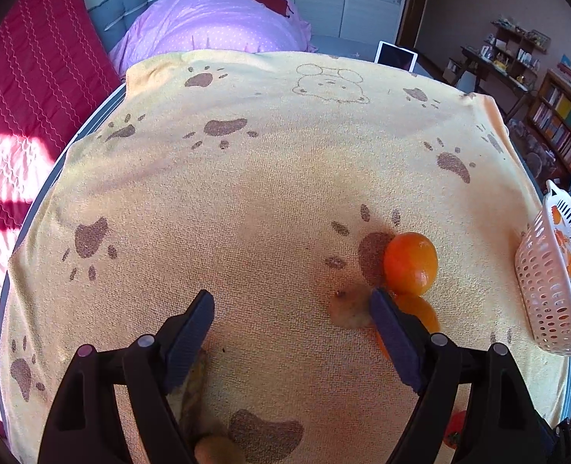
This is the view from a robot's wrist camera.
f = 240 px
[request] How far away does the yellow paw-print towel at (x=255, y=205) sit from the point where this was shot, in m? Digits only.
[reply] 0.167
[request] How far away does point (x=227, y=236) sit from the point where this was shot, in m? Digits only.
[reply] 0.156
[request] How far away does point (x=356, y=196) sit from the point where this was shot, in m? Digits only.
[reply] 0.177
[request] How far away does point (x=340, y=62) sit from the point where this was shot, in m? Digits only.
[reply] 0.298
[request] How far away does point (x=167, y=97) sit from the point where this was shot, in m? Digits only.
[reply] 0.251
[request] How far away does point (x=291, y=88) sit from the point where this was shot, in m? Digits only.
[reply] 0.257
